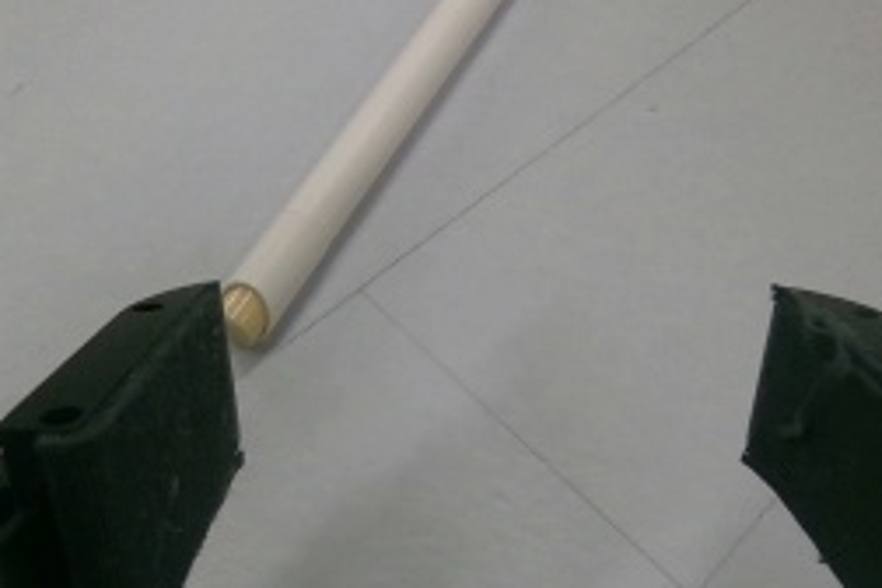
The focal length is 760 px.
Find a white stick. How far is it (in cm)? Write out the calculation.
Position in the image: (358, 159)
Edge pixels: (332, 142), (381, 176)
Size in the image = √((381 − 332)² + (176 − 142)²) = 60 px
Real size ≈ 1.3 cm
Depth = focal length × real size ÷ size in the image = 760 × 1.3 ÷ 60 = 16.5 cm
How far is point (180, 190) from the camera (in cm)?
17.3
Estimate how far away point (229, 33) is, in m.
0.197
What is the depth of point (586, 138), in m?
0.189
